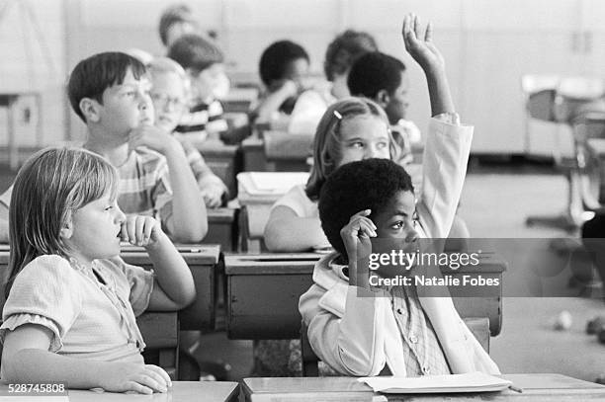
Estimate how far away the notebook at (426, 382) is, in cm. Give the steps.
Edges: (368, 386), (510, 381)
Real size ≈ 21.2 cm
Size in the image = √((510 − 368)² + (386 − 381)²) = 142 px
Focal length ≈ 1910 px
Depth = focal length × real size / size in the image = 1910 × 21.2 / 142 = 285.2 cm
